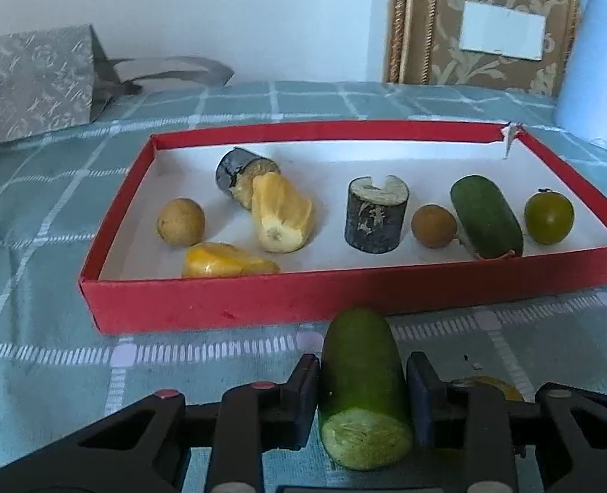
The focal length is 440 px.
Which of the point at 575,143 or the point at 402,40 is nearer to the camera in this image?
the point at 575,143

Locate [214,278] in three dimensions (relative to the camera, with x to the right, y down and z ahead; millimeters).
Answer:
(-38, 13, 182)

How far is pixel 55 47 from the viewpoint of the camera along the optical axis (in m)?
0.399

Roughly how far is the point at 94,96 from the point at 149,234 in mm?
289

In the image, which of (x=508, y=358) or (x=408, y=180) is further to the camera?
(x=408, y=180)

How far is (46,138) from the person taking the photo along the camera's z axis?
16.99 inches

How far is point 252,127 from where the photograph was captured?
1.117 ft

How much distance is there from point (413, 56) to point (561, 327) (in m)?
0.588

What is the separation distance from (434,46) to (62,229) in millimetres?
637

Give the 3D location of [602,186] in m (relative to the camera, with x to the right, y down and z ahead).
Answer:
(0.292, -0.063, 0.356)

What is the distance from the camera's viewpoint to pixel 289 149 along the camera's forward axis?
348 millimetres

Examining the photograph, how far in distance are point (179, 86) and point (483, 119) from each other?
409 mm

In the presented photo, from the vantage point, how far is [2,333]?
194mm

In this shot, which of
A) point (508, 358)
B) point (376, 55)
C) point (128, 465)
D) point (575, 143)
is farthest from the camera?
point (376, 55)

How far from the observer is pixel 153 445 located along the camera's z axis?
0.074 metres

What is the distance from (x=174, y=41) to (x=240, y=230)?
1.914ft

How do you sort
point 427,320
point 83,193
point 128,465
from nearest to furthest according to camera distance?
point 128,465
point 427,320
point 83,193

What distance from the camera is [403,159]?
1.175ft

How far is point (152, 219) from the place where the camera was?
0.281 m

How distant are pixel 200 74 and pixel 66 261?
15.31 inches

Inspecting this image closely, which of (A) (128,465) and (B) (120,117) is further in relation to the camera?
(B) (120,117)

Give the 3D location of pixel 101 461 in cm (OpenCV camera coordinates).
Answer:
(-3.7, 3.7, 6.5)

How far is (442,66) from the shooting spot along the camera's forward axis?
68.4cm
